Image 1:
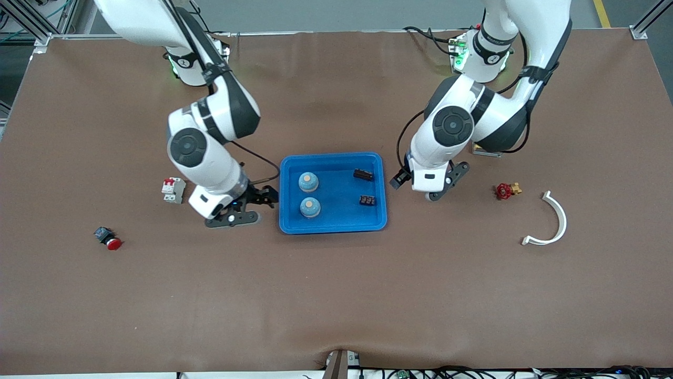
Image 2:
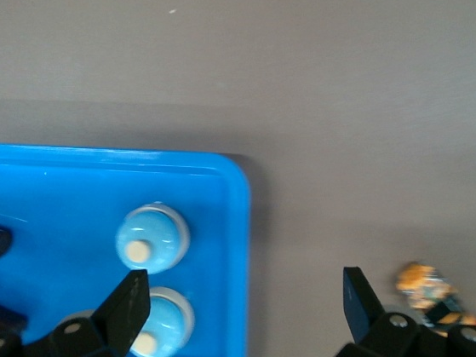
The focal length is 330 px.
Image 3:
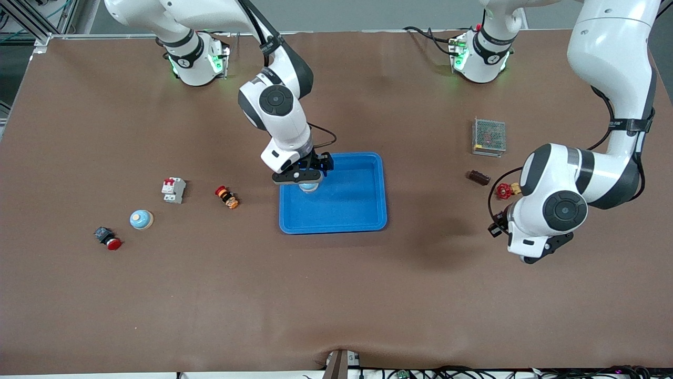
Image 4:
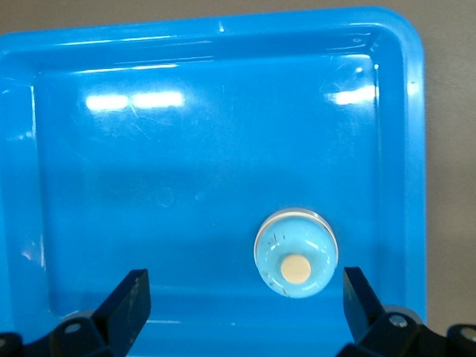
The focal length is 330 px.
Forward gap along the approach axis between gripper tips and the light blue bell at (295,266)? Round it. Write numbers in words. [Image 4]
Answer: Five centimetres
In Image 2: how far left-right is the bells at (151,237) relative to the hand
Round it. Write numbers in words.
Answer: Left by nine centimetres
